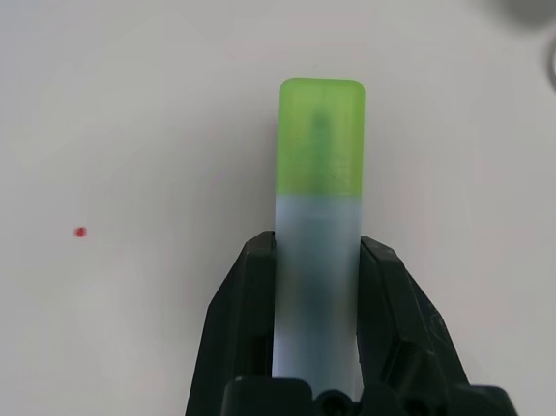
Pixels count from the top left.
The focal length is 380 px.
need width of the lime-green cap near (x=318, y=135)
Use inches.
about 1.0 in
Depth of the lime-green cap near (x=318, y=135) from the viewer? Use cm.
about 10.7 cm
